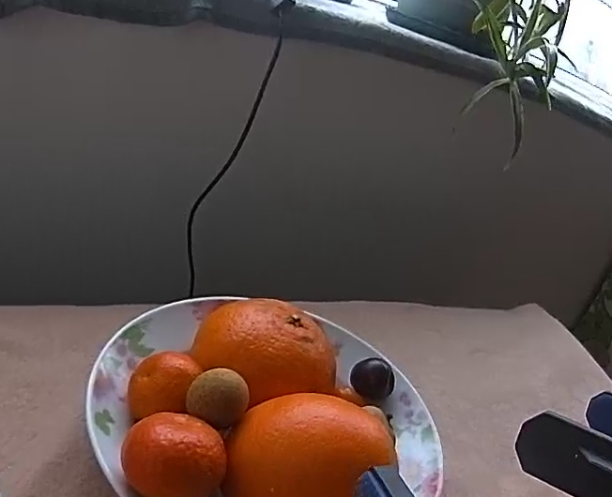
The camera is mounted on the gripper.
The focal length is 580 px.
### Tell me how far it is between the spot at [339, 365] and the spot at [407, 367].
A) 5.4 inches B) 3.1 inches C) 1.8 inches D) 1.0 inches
B

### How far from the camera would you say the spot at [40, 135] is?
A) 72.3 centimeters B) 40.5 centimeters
B

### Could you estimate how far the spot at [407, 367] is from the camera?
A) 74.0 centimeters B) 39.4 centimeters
B

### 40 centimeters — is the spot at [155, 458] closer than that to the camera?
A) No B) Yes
B

